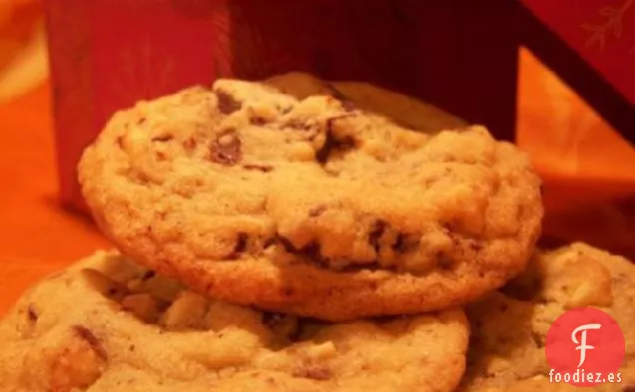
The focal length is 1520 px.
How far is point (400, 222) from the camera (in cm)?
23.5
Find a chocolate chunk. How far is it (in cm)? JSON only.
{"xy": [332, 142], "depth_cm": 25.7}
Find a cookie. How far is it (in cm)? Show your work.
Pixel: (311, 203)
Endpoints: (79, 172), (538, 231)
Apparent size = sqrt((538 - 79)**2 + (231 - 172)**2) = 463 px
Actual size ~ 7.4 cm
Depth = focal length * actual size / apparent size = 1520 * 7.4 / 463 = 24.3 cm
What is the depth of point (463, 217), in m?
0.239
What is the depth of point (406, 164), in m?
0.253
